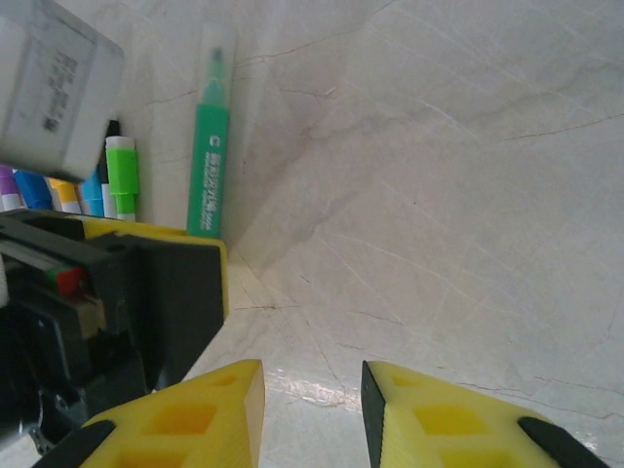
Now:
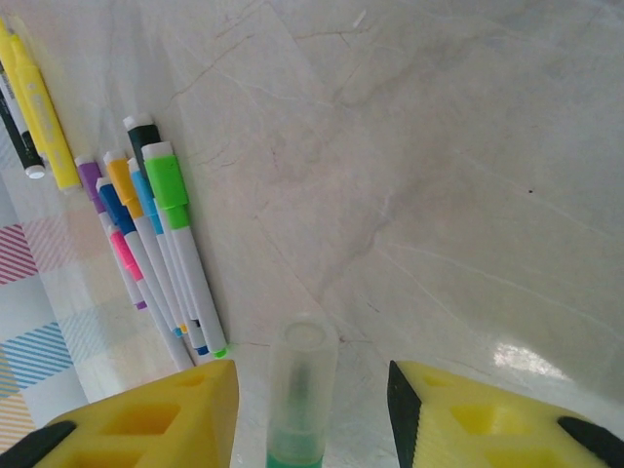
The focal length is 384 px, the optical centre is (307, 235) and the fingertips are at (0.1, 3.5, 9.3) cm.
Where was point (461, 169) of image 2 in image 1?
[379, 187]
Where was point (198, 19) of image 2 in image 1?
[197, 54]
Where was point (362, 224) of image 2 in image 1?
[307, 218]
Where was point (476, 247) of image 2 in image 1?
[381, 234]
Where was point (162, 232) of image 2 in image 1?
[102, 215]
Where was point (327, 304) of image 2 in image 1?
[266, 279]
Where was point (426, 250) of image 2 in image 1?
[350, 236]
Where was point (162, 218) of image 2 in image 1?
[107, 203]
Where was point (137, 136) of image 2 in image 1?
[105, 128]
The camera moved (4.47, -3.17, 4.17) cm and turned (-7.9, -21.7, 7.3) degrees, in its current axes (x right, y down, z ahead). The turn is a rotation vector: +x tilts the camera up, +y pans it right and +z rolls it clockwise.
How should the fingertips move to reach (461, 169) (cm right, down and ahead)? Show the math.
Match in image 1: (379, 187)
Lens distortion: small
Without the rotation = (379, 187) rotated by (7.9, 21.7, -7.3) degrees = (543, 98)
Parallax in x = 543 - 461 = 82 px
Pixels from centre = 543 - 307 = 236 px
Depth = (focal length * move right - pixels from centre * move ahead) / parallax = (384 * 4.47 - 236 * 4.17) / 82 = (1716.48 - 984.12) / 82 = 732.36 / 82 = 8.9 cm
Right of the camera = (x - centre x) * depth / focal length = (461 - 307) * 8.9 / 384 = 3.6 cm
Down from the camera = (y - centre y) * depth / focal length = (169 - 235) * 8.9 / 384 = -1.5 cm
Offset = (right, down, depth) - fingertips = (3.6, -1.5, 8.9) - (0.1, 3.5, 9.3) = (3.5, -5.0, -0.4) cm
Between the fingers? no
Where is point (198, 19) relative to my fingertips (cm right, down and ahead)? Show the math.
Match in image 1: (197, 54)
Lens distortion: small
Without the rotation = (197, 54) rotated by (7.9, 21.7, -7.3) degrees = (317, 2)
Parallax in x = 317 - 198 = 119 px
Pixels from centre = 317 - 307 = 10 px
Depth = (focal length * move right - pixels from centre * move ahead) / parallax = (384 * 4.47 - 10 * 4.17) / 119 = (1716.48 - 41.7) / 119 = 1674.78 / 119 = 14.1 cm
Right of the camera = (x - centre x) * depth / focal length = (198 - 307) * 14.1 / 384 = -4.0 cm
Down from the camera = (y - centre y) * depth / focal length = (19 - 235) * 14.1 / 384 = -7.9 cm
Offset = (right, down, depth) - fingertips = (-4.0, -7.9, 14.1) - (0.1, 3.5, 9.3) = (-4.1, -11.4, 4.8) cm
Between the fingers? no
